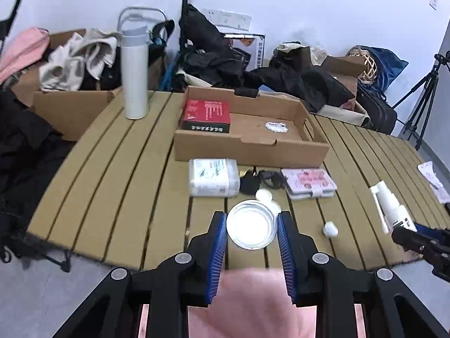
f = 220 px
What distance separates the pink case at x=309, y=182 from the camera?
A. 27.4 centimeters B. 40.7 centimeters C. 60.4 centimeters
B. 40.7 centimeters

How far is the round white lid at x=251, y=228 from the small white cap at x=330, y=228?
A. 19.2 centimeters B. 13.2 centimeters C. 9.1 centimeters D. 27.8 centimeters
D. 27.8 centimeters

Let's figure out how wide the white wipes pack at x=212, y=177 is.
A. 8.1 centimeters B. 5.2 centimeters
A. 8.1 centimeters

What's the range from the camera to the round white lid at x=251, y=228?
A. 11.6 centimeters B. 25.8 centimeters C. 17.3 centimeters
A. 11.6 centimeters

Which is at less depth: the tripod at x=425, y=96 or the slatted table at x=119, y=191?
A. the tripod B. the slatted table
B. the slatted table

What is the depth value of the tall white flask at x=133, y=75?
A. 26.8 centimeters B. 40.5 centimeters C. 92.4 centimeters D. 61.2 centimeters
B. 40.5 centimeters

